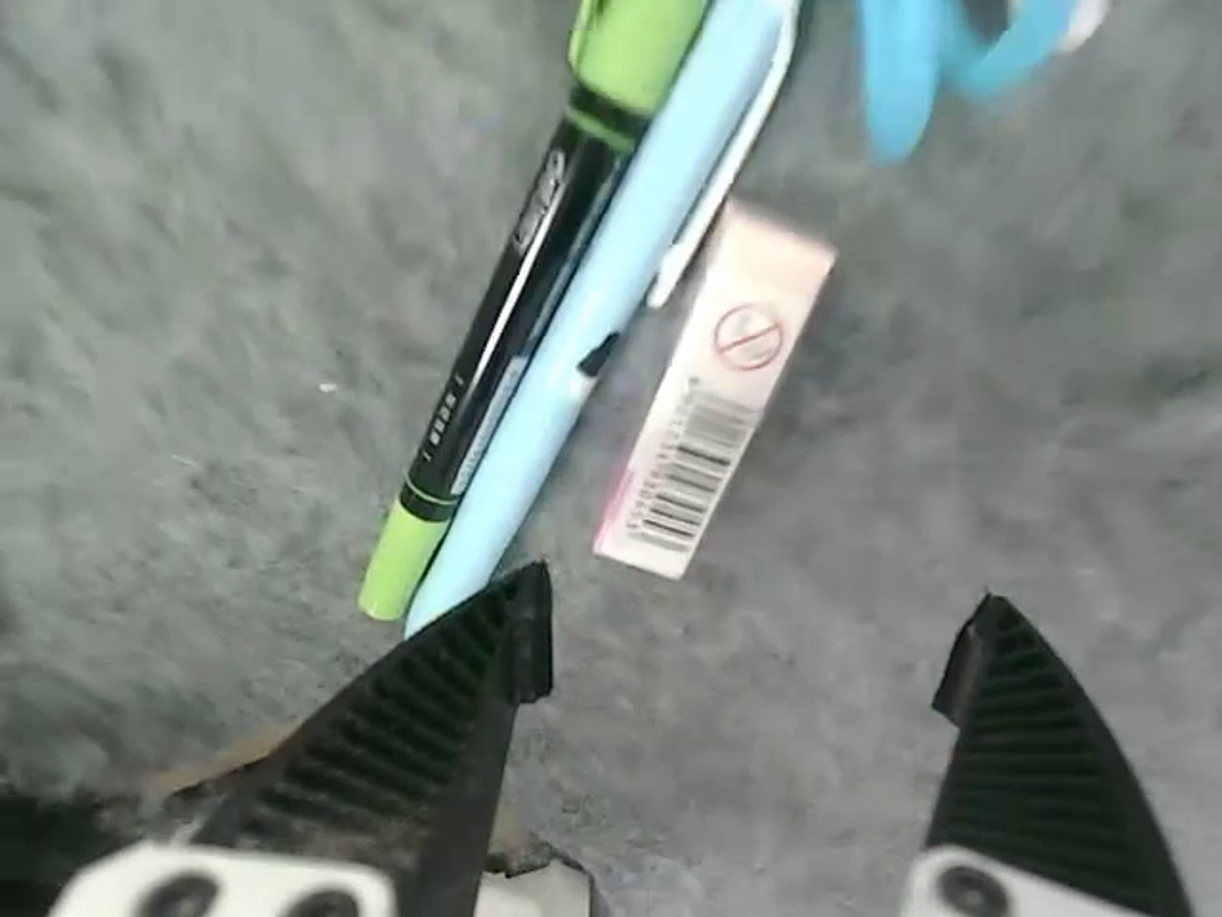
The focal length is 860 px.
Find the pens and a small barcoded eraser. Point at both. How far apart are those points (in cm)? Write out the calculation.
Pens: pixel (571, 306), depth ~ 12.9 cm
Small barcoded eraser: pixel (716, 409), depth ~ 12.8 cm
Gap across the image ~ 2.7 cm
Depth gap = 12.9 - 12.8 = 0.1 cm
Total distance = sqrt(gap across the image**2 + depth gap**2) = sqrt(2.7**2 + 0.1**2) = 2.7 cm
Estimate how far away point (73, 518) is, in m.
0.161
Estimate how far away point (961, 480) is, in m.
0.148
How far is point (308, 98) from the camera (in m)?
0.125
